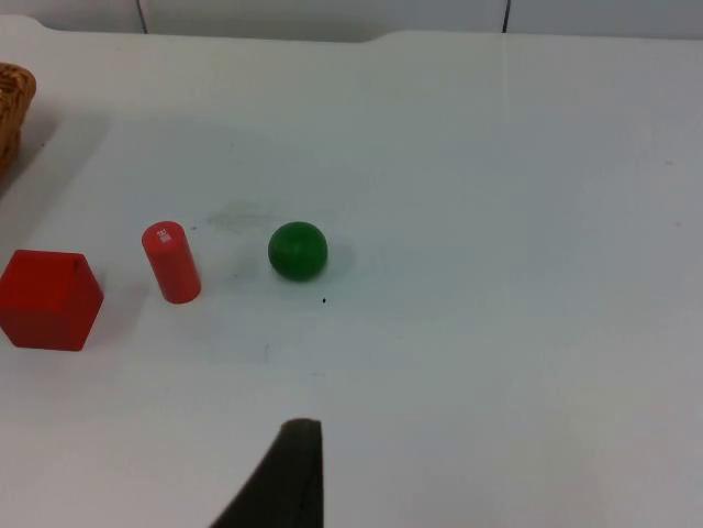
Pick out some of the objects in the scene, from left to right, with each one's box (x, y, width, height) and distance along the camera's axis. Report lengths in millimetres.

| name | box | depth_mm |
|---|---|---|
| red cube | [0, 250, 103, 101] | 442 |
| red cylinder | [142, 221, 59, 83] | 455 |
| green ball | [268, 222, 59, 60] | 487 |

